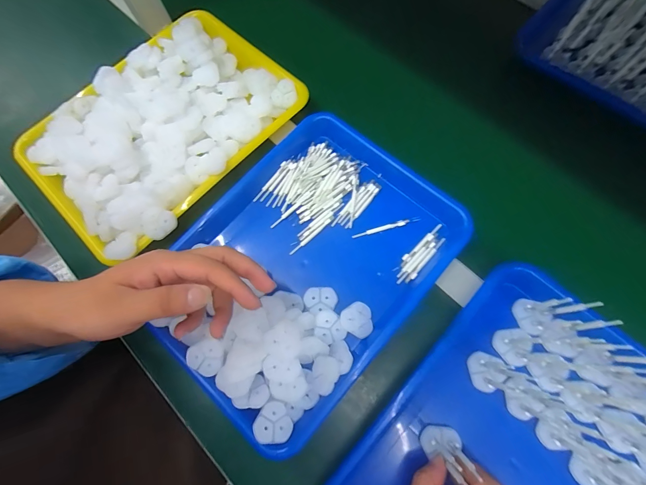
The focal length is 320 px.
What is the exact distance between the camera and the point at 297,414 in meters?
0.325

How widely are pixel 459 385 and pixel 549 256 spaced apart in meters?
0.506

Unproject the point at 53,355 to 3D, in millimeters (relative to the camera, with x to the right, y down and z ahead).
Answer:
(-228, 95, 269)

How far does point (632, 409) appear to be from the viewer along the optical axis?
308mm

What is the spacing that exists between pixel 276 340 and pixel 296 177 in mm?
197

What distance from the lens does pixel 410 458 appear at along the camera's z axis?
0.322 meters

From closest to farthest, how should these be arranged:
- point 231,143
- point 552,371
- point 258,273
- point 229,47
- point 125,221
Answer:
point 258,273 → point 552,371 → point 125,221 → point 231,143 → point 229,47

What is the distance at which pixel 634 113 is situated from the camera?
1.363 feet

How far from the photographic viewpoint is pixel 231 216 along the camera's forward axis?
39.1cm

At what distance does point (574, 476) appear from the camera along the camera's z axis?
299 mm

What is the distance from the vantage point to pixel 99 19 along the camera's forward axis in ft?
2.478

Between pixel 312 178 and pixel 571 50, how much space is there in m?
0.392

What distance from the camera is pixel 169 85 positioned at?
16.43 inches

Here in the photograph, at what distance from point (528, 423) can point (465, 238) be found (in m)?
0.192

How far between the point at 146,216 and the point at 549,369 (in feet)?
1.514

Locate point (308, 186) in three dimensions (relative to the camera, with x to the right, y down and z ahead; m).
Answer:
(-0.018, -0.071, 0.396)

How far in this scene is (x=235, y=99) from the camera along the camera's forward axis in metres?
0.430

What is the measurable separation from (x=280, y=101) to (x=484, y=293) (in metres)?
0.341

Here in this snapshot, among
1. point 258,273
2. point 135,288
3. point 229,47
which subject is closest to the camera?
point 135,288

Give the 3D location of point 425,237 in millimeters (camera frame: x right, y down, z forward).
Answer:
(121, -7, 375)

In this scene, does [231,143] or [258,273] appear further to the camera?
[231,143]

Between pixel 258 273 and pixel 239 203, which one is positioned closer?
pixel 258 273

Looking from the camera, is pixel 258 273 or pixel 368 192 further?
pixel 368 192
